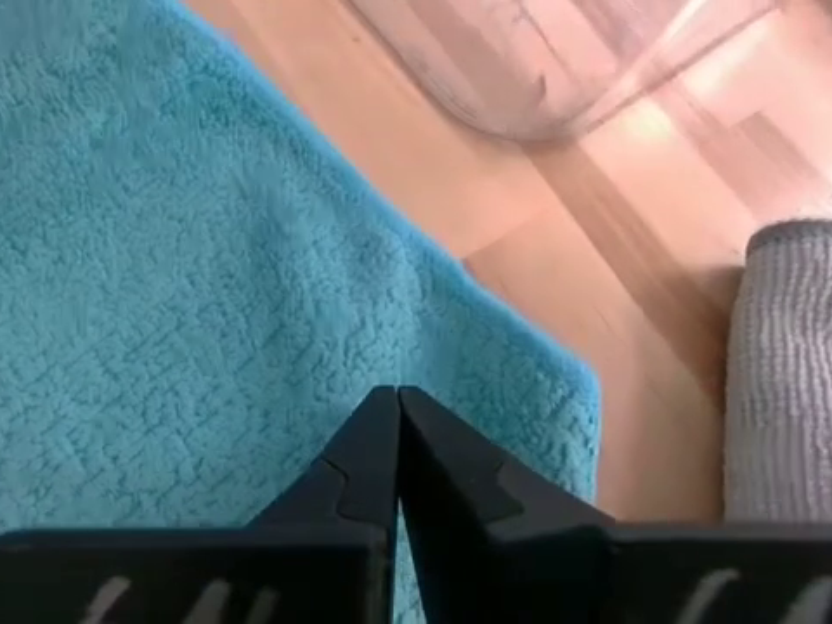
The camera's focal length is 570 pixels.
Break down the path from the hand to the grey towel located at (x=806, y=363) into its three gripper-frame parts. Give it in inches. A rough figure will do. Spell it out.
Right three inches, up zero inches and forward zero inches
